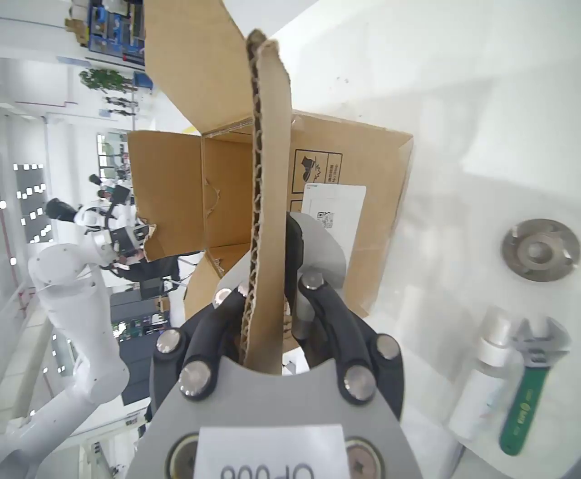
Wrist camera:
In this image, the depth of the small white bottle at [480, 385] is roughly 21.4 cm.
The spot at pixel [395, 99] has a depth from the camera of 26.9 cm.
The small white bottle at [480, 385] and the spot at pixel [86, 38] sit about 683.7 cm from each other.
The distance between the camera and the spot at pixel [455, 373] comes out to 23.5 cm.
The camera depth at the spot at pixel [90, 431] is 484.0 cm.
